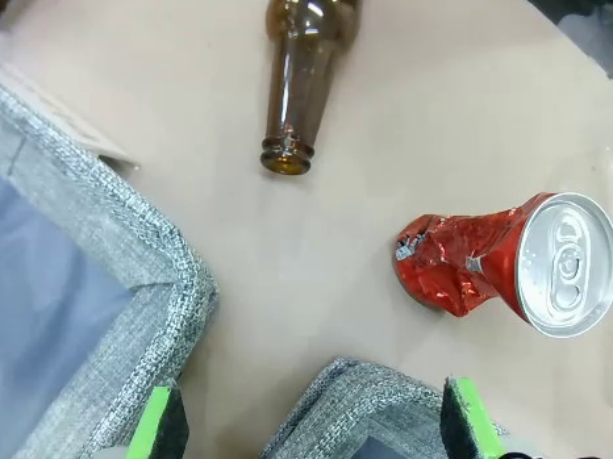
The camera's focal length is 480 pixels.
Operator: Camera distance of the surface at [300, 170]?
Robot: 10 inches
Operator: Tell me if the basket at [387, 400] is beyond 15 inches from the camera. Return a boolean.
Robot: false
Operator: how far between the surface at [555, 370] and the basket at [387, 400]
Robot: 7 inches
